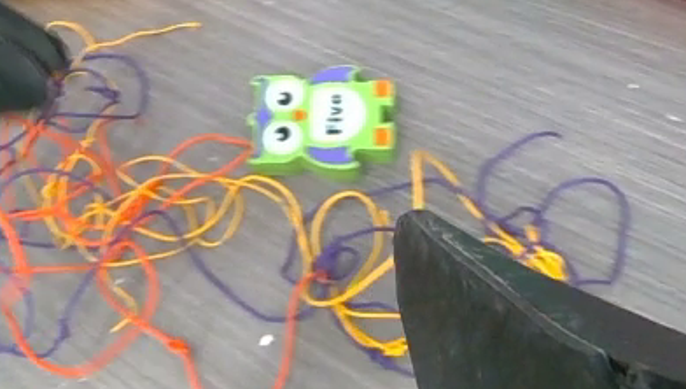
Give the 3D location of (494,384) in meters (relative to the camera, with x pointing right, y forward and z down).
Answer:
(0.019, 0.109, 0.025)

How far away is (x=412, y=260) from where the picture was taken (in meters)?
0.14

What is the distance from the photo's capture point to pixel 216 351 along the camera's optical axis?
352 millimetres

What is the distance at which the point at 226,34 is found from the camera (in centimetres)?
41.2

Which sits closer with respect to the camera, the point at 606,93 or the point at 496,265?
the point at 496,265

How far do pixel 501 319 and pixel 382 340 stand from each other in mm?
244

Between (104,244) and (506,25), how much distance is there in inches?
9.06

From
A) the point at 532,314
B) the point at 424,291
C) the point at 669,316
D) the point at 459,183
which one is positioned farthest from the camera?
the point at 459,183

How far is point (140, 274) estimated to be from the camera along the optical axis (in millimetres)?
369

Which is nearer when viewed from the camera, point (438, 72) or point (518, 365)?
point (518, 365)

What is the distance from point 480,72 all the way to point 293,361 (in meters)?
0.17

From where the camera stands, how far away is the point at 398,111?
1.257ft

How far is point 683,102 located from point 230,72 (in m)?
0.21

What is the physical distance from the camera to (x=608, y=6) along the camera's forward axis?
38.9cm

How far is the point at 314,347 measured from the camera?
1.142 ft

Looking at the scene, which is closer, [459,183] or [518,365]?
[518,365]

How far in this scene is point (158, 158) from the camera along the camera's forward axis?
0.39m

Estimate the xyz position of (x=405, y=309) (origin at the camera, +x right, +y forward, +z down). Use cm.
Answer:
(1.1, 14.9, 2.1)

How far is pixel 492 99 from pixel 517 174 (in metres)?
0.04

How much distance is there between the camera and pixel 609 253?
0.35 meters

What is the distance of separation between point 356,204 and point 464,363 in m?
0.25

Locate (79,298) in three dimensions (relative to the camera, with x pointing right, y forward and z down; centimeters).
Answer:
(-13.2, 36.8, 5.3)

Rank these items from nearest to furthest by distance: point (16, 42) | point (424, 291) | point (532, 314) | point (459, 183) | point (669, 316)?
1. point (532, 314)
2. point (424, 291)
3. point (16, 42)
4. point (669, 316)
5. point (459, 183)
